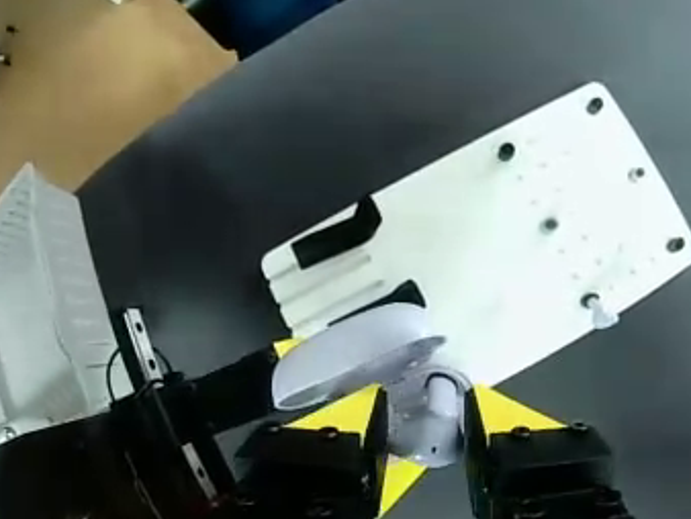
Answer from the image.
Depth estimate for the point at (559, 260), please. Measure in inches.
10.7 inches

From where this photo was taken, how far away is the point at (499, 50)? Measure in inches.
11.8 inches

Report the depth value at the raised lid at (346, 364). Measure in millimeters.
101 millimeters

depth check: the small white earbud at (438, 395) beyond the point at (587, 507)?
yes

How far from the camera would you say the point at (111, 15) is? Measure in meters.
1.523 meters

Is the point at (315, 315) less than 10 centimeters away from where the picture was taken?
no

